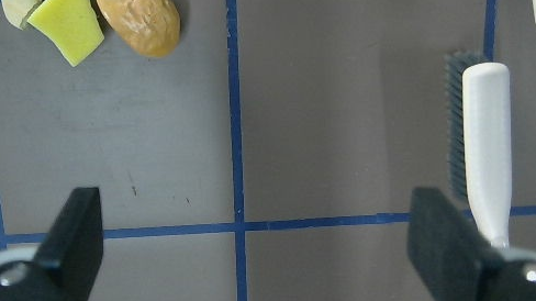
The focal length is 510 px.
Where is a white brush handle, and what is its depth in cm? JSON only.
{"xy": [487, 80], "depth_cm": 41.9}
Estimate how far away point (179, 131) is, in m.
0.475
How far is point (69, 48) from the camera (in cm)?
43.4
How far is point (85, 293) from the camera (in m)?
0.120
